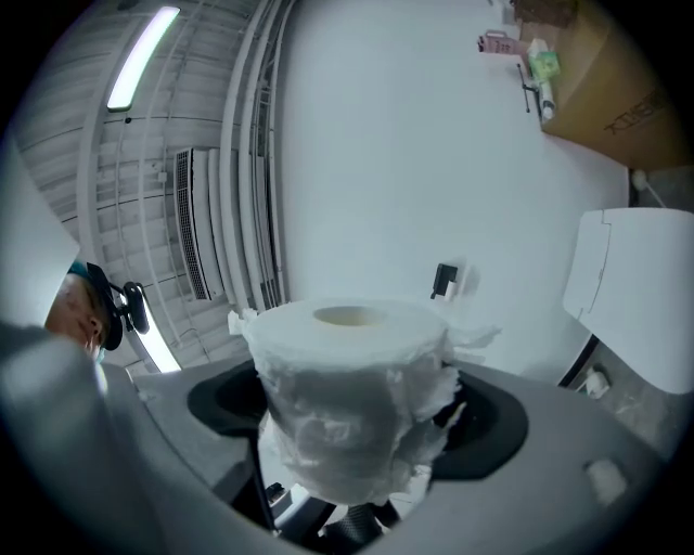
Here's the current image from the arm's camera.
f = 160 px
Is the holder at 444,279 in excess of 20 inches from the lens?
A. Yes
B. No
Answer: A
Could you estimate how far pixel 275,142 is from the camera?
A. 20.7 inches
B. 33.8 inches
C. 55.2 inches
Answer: C
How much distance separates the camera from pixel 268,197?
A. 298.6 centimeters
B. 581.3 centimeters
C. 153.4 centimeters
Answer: C
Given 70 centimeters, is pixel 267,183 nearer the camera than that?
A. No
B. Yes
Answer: A
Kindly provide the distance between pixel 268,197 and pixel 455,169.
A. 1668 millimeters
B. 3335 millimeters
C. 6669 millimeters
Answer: A
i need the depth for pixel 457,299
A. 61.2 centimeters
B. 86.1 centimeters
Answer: B
